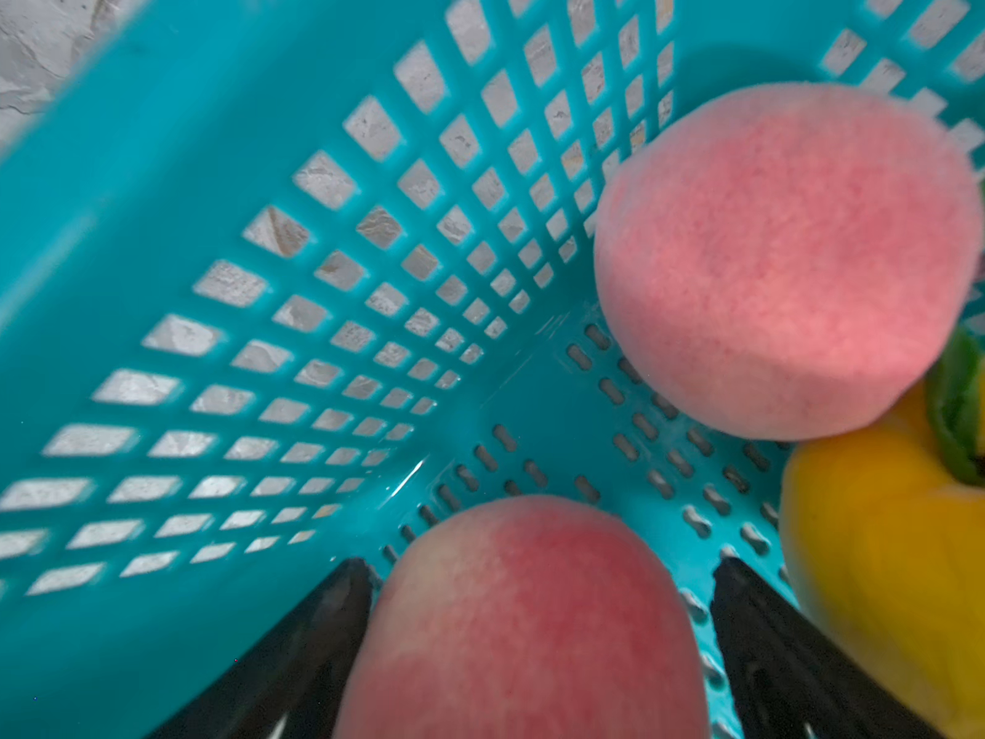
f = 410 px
To set a sponge in the opposite half of the image from the leaf at (953, 378), should the robot put it in the left or right half?

Left

Is the pixel column number of the leaf at (953, 378) lower than that of the image's centre column?

No

